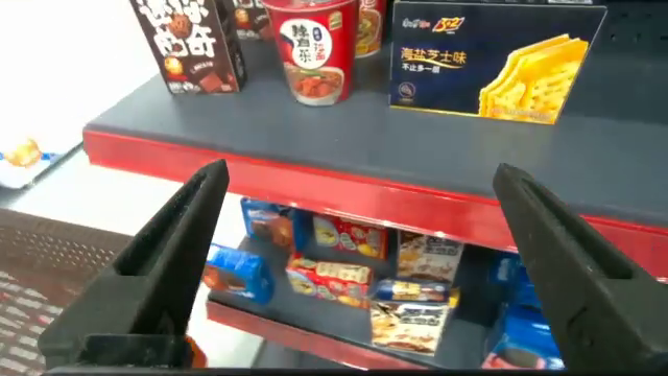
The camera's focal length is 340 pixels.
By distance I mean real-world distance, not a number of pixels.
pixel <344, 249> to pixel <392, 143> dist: 0.419 m
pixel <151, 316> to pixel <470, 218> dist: 0.234 m
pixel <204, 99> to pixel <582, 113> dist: 0.386 m
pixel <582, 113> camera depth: 0.320 m
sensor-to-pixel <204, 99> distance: 0.381 m
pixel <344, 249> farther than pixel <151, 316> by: 0.617 m
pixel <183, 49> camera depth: 0.357 m
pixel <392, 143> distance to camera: 0.301 m
